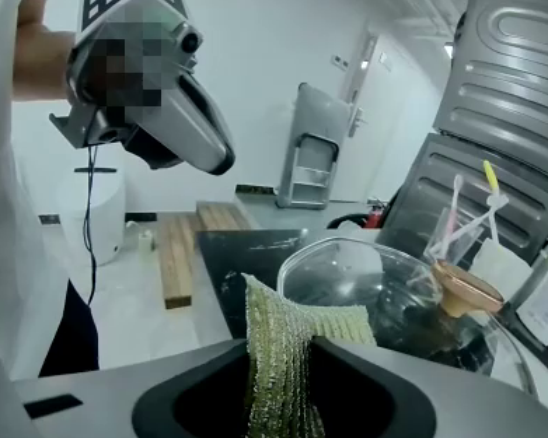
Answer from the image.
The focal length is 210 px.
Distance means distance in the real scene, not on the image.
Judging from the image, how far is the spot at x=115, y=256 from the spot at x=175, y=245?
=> 0.43 m
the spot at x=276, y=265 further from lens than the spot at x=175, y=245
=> No
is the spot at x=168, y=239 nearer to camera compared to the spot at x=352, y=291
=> No
